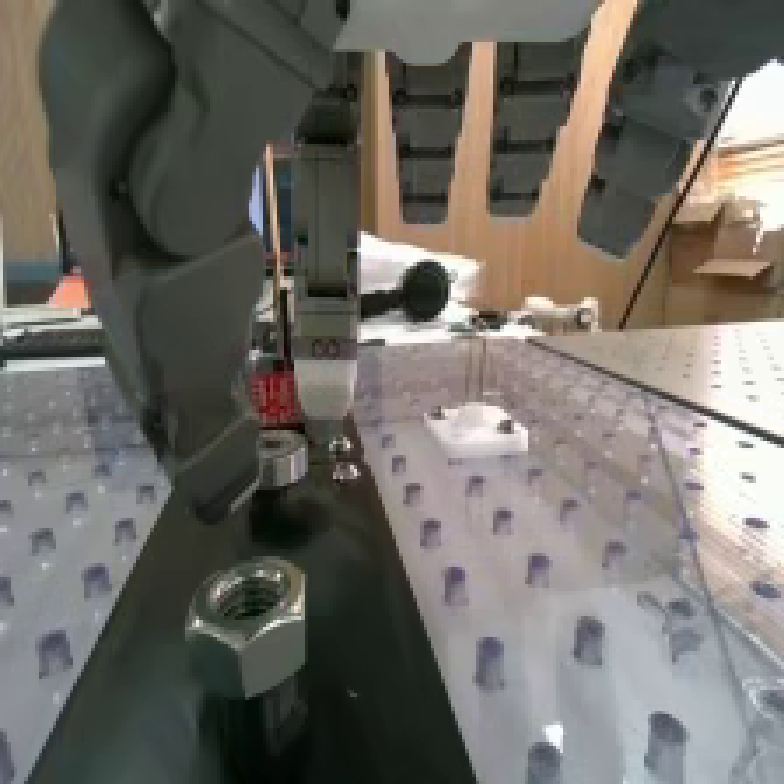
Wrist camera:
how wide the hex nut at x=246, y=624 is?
Approx. 0.7 in
